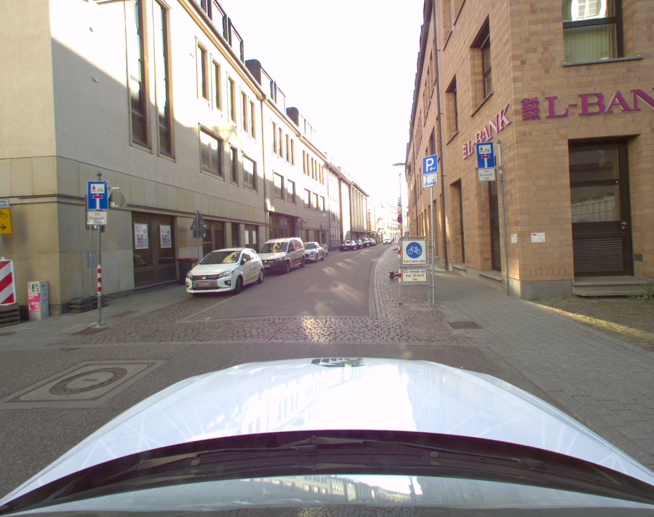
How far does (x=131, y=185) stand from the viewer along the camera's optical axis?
410 inches

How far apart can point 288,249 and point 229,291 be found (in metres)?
6.56

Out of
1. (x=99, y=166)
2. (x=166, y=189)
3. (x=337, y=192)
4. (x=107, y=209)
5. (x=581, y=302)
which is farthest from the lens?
(x=337, y=192)

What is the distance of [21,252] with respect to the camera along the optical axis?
322 inches

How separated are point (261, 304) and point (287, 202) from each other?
20.3 meters

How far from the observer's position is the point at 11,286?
25.6 feet

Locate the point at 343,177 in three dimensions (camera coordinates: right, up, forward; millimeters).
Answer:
(2780, 13265, 51506)

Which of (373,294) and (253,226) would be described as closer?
(373,294)

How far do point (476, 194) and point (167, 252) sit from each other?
37.4 feet

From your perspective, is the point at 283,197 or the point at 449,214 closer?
the point at 449,214

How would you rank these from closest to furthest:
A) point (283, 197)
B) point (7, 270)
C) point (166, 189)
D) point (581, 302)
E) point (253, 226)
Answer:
point (581, 302), point (7, 270), point (166, 189), point (253, 226), point (283, 197)

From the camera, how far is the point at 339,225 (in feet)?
160

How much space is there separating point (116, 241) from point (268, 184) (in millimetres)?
14466

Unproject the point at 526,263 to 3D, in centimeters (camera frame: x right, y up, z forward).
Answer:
(458, -11, 715)

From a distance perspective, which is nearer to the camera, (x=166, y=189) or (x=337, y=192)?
(x=166, y=189)

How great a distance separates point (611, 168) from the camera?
758 centimetres

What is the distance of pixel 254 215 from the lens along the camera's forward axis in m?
21.0

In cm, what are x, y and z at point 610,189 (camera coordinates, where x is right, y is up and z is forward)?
(673, 161, 724)

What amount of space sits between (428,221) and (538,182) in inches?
574

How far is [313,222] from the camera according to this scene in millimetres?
35510

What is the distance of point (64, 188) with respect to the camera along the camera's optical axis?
8171mm

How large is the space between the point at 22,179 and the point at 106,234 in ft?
7.32

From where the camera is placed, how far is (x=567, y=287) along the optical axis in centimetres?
708
